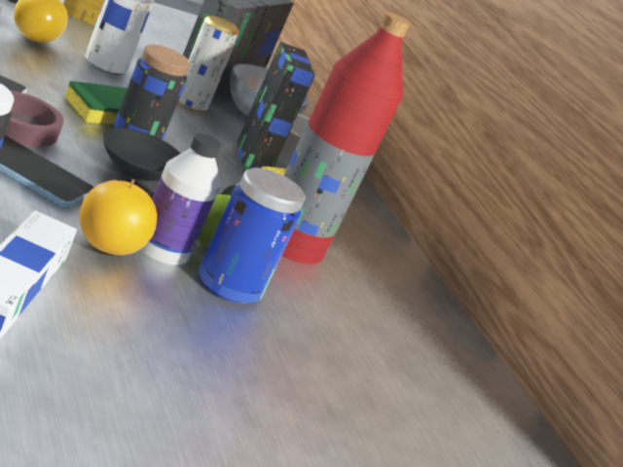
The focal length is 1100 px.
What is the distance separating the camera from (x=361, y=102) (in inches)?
49.06

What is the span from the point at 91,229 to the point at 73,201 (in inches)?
3.90

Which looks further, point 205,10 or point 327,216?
point 205,10

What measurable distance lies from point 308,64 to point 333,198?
0.261m

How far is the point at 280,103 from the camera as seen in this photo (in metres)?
1.469

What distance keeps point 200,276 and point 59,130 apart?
11.15 inches

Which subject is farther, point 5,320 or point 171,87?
point 171,87

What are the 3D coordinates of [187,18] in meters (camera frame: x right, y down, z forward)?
(-0.226, -0.390, 2.003)

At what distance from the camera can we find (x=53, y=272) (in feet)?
3.550

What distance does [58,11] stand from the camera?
1574 millimetres

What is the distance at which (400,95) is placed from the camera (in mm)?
1267

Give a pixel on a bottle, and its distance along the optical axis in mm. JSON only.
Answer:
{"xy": [345, 136], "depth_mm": 1264}

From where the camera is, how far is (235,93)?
5.476 feet

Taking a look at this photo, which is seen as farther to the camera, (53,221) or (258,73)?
(258,73)

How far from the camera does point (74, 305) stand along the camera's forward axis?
105.7 cm

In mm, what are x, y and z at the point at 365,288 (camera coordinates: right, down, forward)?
(66, 67, 1351)

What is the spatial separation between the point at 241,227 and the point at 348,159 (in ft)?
0.631

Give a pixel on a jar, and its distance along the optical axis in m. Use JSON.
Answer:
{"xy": [251, 235], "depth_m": 1.146}

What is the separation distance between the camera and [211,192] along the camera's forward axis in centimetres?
117.4
